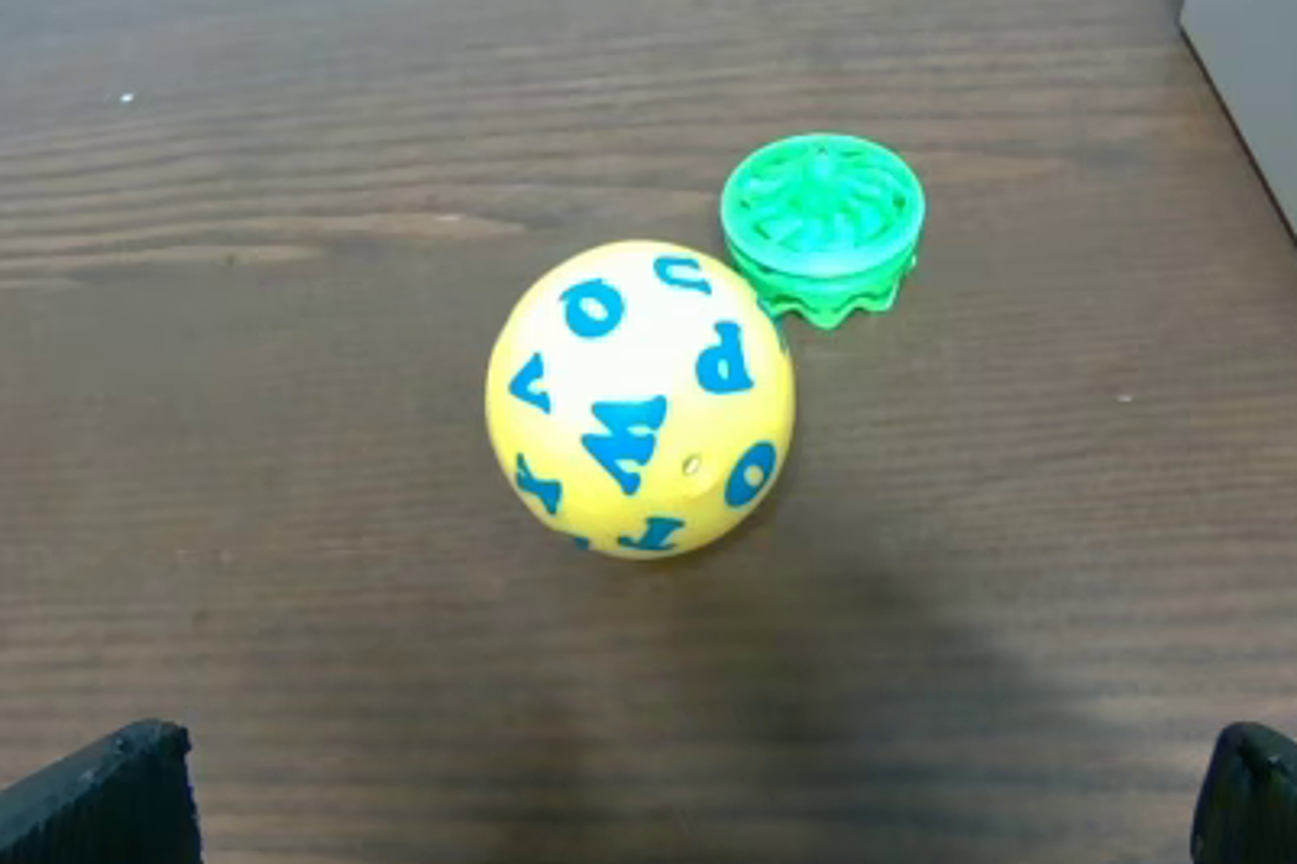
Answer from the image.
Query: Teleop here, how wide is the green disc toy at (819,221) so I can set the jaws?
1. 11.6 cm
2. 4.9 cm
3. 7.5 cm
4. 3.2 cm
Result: 2.
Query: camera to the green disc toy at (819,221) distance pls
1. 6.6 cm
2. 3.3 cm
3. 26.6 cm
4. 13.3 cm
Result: 3.
